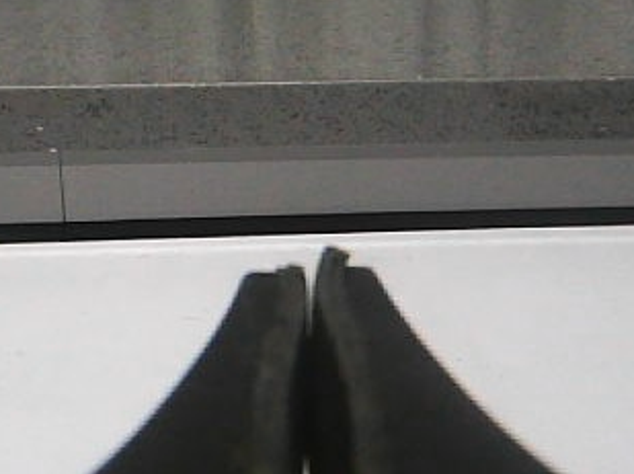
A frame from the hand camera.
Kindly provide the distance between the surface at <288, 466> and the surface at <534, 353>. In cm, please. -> 42.1 centimetres.
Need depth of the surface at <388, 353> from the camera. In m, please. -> 0.099 metres.
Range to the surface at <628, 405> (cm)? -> 45.6 centimetres.
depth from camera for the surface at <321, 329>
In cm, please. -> 11.3 centimetres.
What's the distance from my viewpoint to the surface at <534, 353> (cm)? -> 49.1 centimetres.
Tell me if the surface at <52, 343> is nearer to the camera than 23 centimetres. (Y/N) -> N.
